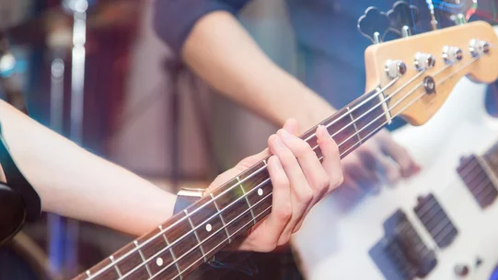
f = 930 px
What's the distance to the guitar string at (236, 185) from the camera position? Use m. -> 1.01
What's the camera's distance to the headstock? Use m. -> 1.15
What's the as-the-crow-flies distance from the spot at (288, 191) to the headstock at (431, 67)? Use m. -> 0.26
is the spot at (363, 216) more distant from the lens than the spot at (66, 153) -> yes
